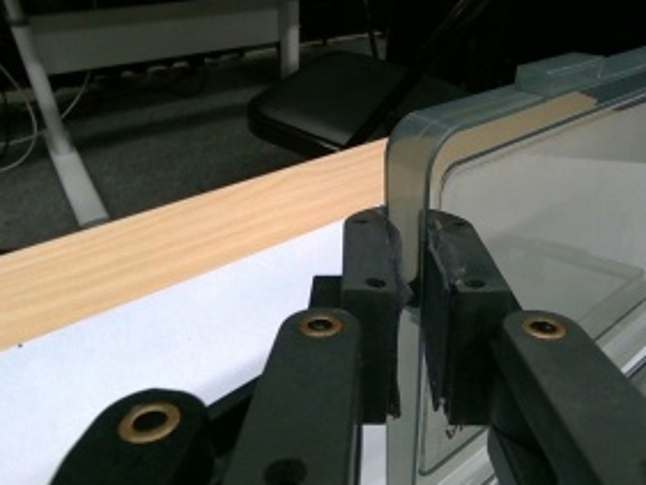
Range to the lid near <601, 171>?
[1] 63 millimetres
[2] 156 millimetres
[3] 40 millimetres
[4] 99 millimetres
[2]
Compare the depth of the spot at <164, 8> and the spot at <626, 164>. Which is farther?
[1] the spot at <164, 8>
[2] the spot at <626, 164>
[1]
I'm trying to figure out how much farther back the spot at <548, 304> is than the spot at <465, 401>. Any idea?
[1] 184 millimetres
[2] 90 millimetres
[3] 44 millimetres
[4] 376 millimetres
[2]
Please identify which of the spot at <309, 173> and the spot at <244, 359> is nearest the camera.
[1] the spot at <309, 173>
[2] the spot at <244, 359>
[2]
